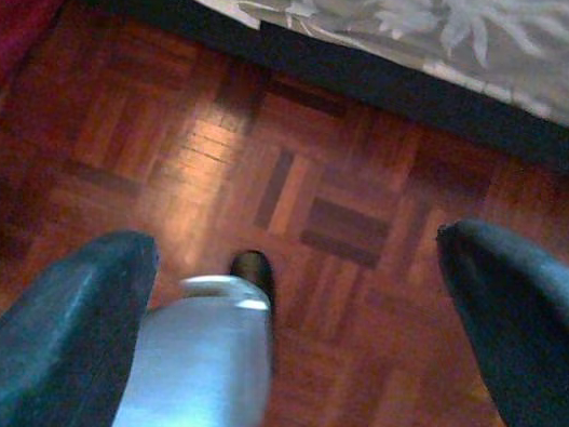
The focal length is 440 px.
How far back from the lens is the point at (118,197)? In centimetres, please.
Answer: 68.0
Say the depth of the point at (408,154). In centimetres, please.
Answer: 68.9
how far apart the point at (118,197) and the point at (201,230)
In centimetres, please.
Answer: 13.6
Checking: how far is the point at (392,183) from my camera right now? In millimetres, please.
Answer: 678
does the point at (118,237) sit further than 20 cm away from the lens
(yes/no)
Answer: No.
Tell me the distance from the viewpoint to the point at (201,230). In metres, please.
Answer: 0.680
